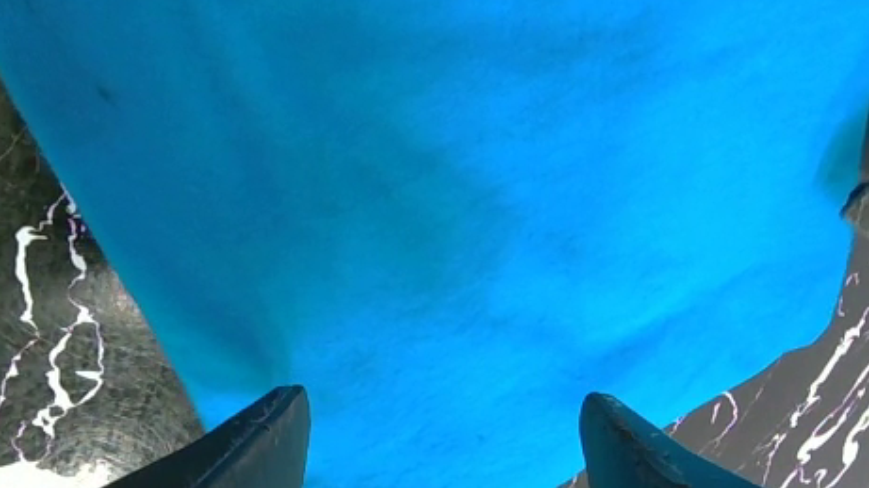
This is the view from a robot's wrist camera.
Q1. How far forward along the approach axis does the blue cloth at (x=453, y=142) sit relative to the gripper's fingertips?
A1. 4.3 centimetres

